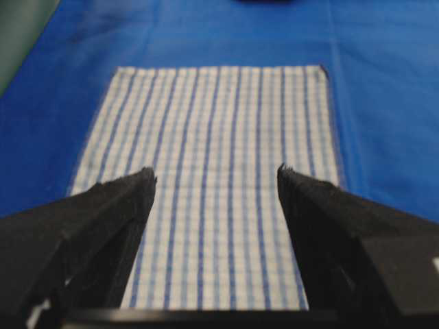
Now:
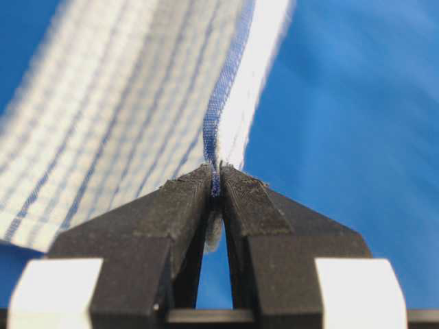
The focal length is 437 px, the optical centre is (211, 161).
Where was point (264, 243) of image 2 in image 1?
on the gripper
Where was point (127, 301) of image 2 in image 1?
on the gripper
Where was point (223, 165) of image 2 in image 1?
moved
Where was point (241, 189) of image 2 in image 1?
on the gripper
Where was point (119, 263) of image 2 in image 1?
on the gripper
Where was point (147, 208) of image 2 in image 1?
on the gripper
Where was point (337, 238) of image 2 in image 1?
on the gripper
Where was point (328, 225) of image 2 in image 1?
on the gripper
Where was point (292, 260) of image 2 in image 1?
on the gripper
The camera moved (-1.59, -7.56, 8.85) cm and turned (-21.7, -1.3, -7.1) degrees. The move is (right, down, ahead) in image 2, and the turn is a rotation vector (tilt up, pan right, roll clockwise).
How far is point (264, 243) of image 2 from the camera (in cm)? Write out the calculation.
Match in image 1: it moves with the camera, so can't triangulate
Depth ≈ 9.1 cm
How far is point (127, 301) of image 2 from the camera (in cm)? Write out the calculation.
Match in image 1: it moves with the camera, so can't triangulate
Depth ≈ 7.2 cm
